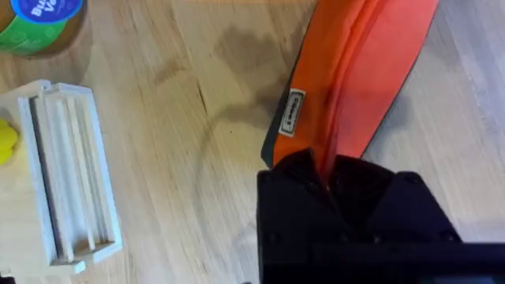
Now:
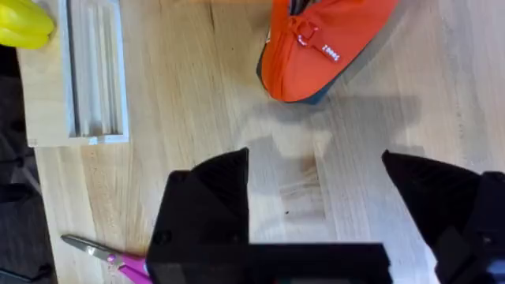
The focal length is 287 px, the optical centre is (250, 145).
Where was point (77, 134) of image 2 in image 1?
[59, 259]
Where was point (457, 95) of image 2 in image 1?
[502, 163]
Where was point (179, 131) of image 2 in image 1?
[181, 230]
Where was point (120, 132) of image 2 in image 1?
[111, 240]
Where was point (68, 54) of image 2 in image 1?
[38, 164]
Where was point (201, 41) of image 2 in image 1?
[193, 126]
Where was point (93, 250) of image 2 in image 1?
out of view
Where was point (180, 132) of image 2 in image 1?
[182, 232]
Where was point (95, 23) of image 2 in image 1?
[67, 119]
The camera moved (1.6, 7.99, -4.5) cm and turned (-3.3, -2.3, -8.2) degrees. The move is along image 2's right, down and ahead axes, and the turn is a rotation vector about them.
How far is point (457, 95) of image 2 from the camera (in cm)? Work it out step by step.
Match in image 1: (502, 163)
Lens distortion: small
Without the rotation = (502, 163) rotated by (3.3, 2.3, 8.2) degrees = (517, 185)
Shift in y = 185 - 95 = 90 px
Pixels from centre = 185 - 145 = 40 px
Depth = (focal length * move down - pixels from centre * move ahead) / shift = (287 * 7.99 - 40 * (-4.5)) / 90 = (2293.13 - (-180)) / 90 = 2473.13 / 90 = 27.5 cm
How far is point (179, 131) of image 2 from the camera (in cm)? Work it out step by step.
Match in image 1: (181, 230)
Lens distortion: small
Without the rotation = (181, 230) rotated by (3.3, 2.3, 8.2) degrees = (184, 202)
Shift in y = 202 - 131 = 71 px
Pixels from centre = 202 - 145 = 57 px
Depth = (focal length * move down - pixels from centre * move ahead) / shift = (287 * 7.99 - 57 * (-4.5)) / 71 = (2293.13 - (-256.5)) / 71 = 2549.63 / 71 = 35.9 cm
